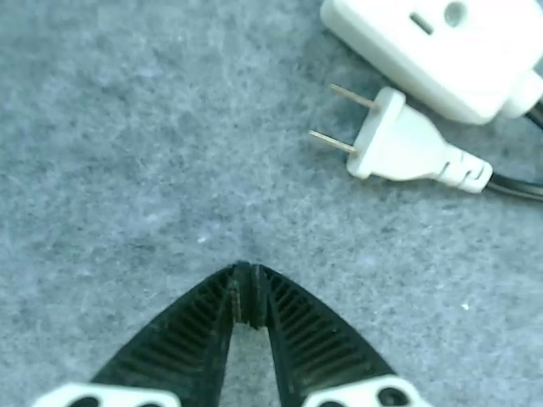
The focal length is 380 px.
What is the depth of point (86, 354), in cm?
12.7
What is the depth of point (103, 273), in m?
0.120
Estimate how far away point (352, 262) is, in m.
0.121
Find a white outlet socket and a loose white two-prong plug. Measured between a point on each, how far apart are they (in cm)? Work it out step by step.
White outlet socket: pixel (441, 47), depth ≈ 8.6 cm
Loose white two-prong plug: pixel (399, 144), depth ≈ 10.0 cm
Offset across the image ≈ 2.0 cm
Depth offset = 10.0 - 8.6 = 1.4 cm
Total distance = sqrt(offset across the image^2 + depth offset^2) = sqrt(2.0^2 + 1.4^2) = 2.4 cm
